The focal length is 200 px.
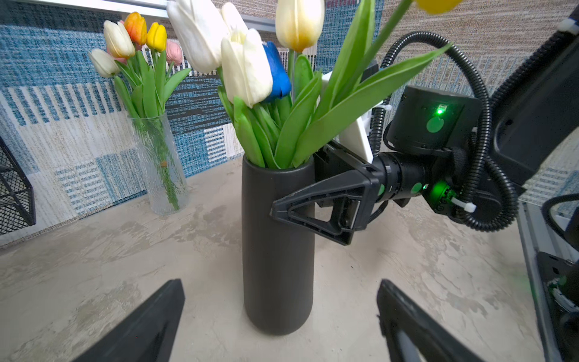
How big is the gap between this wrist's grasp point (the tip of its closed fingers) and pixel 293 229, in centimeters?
10.5

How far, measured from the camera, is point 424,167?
0.230 metres

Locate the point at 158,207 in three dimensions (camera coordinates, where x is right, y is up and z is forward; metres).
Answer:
(-0.263, -0.067, 0.448)

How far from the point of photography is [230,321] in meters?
0.275

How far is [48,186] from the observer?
1.368ft

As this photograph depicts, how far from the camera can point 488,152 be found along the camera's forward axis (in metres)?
0.195

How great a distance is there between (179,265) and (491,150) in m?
0.438

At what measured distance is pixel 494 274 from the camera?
0.342 m

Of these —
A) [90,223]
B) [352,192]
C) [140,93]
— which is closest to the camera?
[352,192]

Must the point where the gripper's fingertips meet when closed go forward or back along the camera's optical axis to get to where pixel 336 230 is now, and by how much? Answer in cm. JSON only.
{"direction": "forward", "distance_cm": 9.5}

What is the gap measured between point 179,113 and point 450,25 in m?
0.733

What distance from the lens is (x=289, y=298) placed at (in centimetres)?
22.9

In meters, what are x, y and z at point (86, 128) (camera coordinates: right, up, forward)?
(-0.412, 0.094, 0.436)

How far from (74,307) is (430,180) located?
49.9 cm

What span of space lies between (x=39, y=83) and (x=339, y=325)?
0.631 metres

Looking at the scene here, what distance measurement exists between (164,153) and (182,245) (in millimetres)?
179

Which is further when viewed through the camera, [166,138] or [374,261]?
[166,138]

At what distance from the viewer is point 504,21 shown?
445mm

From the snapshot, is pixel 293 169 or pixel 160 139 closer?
pixel 293 169

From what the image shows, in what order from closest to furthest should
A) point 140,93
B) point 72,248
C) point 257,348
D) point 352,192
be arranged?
point 352,192
point 257,348
point 140,93
point 72,248

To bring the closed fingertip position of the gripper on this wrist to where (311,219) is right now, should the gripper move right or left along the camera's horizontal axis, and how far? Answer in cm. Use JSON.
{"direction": "right", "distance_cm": 3.2}

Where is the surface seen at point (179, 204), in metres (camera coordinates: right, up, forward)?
(-0.227, -0.064, 0.468)

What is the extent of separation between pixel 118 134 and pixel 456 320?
714 millimetres

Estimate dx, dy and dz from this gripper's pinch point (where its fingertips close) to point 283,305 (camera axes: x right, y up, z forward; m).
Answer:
(0.006, -0.089, 0.138)

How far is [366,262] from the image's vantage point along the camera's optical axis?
35.8 centimetres

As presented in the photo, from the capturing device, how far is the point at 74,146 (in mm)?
430
